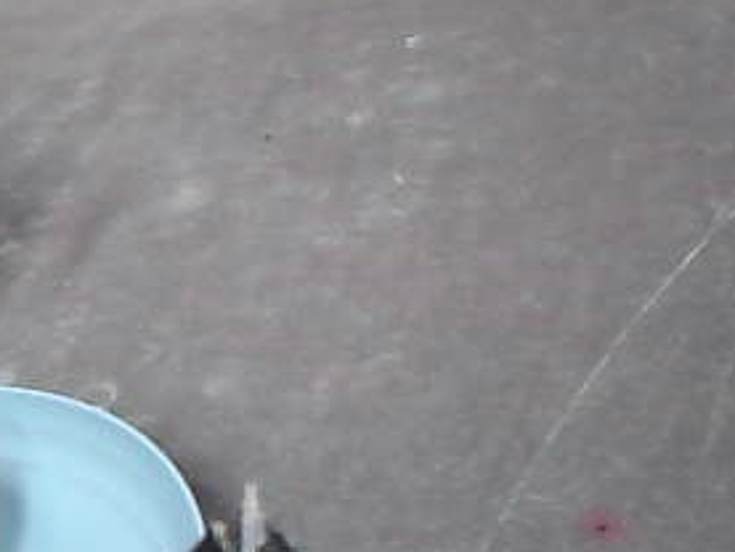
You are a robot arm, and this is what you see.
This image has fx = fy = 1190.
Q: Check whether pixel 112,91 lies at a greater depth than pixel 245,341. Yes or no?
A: Yes
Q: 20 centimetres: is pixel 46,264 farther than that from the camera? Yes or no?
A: Yes
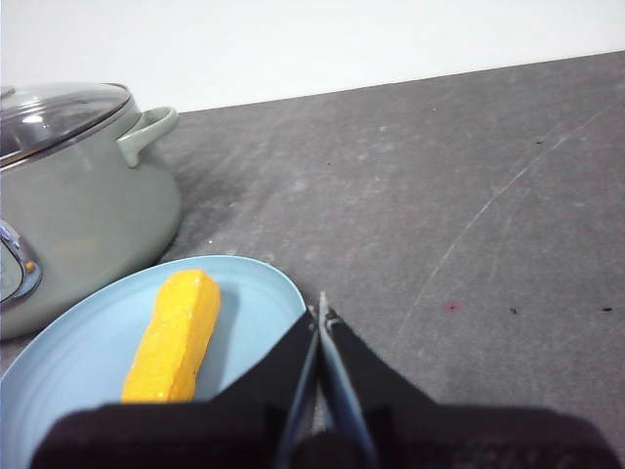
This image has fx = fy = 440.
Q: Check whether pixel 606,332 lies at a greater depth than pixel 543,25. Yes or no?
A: No
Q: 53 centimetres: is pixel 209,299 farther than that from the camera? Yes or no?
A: No
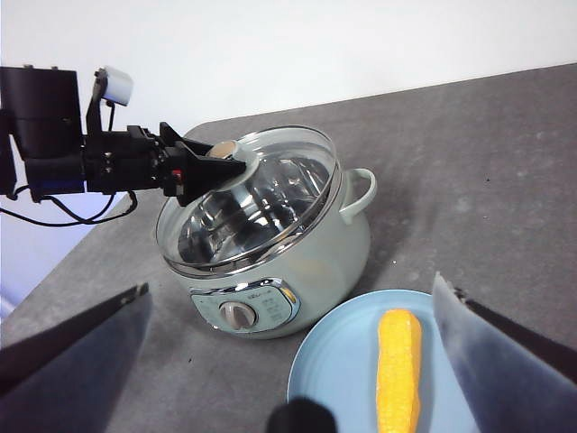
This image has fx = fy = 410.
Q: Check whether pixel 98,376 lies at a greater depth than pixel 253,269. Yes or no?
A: No
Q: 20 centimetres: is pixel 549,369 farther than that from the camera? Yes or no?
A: No
